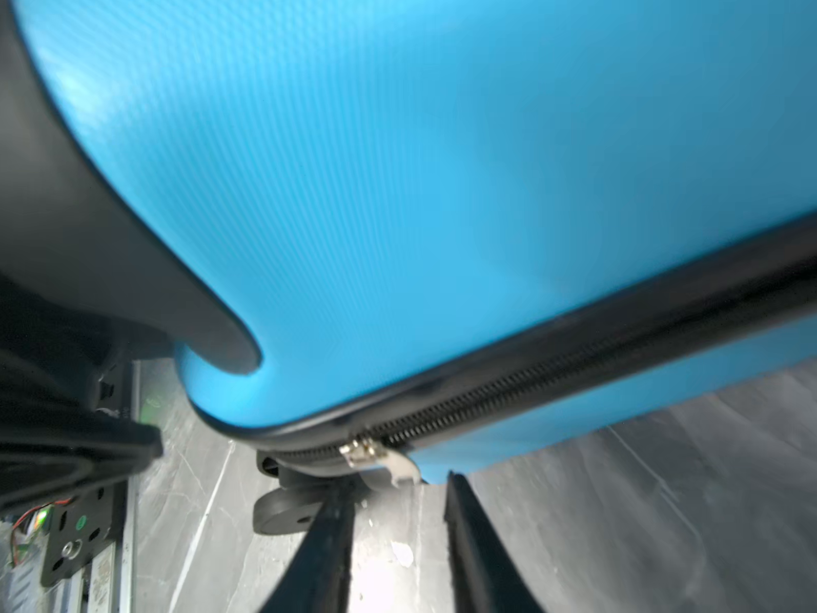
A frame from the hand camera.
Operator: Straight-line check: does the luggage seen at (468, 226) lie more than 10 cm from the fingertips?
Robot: No.
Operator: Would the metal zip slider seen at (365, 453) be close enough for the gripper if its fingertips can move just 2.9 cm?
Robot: Yes.
